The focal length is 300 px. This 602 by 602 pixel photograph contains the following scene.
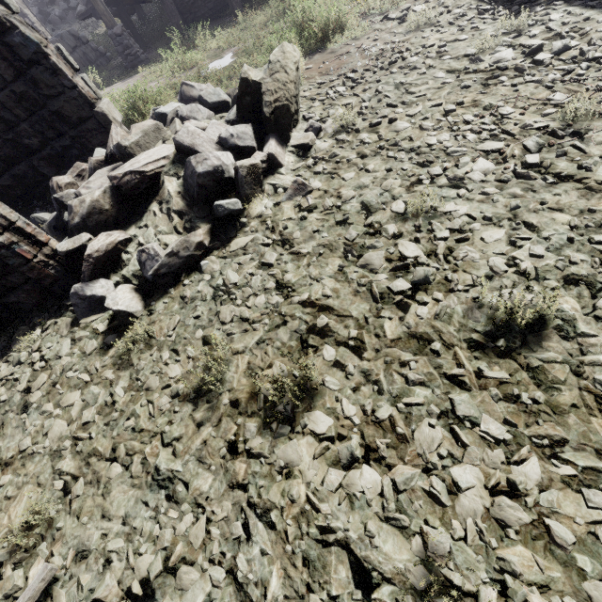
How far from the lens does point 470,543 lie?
4.99 feet

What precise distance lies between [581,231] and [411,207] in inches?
49.8

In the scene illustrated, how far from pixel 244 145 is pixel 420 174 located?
2098 millimetres

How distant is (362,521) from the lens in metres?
1.73

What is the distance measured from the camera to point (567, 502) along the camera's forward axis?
1.52 metres

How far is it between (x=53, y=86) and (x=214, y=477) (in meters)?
6.24

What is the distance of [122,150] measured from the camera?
3.82m

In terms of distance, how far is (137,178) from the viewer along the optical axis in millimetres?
3555

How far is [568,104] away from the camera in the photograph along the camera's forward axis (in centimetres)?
304

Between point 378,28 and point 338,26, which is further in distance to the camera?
point 338,26

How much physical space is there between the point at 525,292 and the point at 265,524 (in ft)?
7.63

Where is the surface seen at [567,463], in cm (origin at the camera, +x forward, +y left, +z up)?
(159, -141, -86)

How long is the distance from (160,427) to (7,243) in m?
2.62

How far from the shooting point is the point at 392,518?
1.67 m

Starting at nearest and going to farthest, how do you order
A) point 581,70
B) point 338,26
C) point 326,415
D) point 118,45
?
point 326,415
point 581,70
point 338,26
point 118,45

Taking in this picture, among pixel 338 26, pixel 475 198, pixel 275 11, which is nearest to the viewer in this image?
pixel 475 198

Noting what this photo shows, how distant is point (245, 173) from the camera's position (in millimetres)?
3420

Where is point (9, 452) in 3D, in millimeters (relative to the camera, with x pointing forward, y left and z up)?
(2709, 2620, -1367)

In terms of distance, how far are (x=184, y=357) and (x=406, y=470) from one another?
78.4 inches

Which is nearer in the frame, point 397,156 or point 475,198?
point 475,198

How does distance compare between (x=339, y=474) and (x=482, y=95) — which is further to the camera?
(x=482, y=95)

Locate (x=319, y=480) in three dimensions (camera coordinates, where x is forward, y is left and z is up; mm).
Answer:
(1901, -116, -1132)

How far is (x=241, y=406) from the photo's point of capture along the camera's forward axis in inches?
91.4
